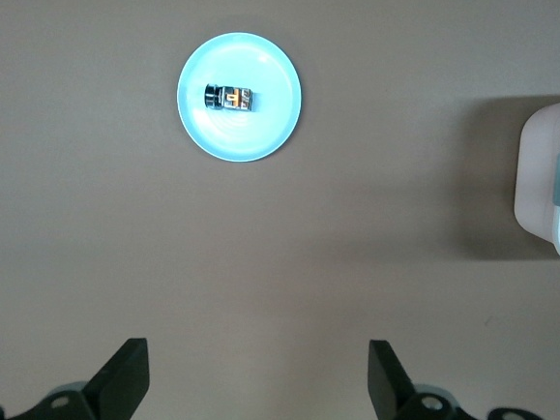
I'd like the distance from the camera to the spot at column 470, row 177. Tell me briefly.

The range from the camera to the spot at column 470, row 177 is 23.1 in.

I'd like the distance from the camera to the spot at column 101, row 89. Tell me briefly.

The range from the camera to the spot at column 101, row 89 is 22.9 in.

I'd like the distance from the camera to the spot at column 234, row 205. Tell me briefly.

The range from the camera to the spot at column 234, row 205 is 23.9 in.

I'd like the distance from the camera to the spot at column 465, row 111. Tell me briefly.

The range from the camera to the spot at column 465, row 111 is 22.5 in.

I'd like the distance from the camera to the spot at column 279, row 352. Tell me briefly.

The range from the camera to the spot at column 279, row 352 is 25.5 in.

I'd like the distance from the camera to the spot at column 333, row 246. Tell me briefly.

The range from the camera to the spot at column 333, row 246 is 24.1 in.

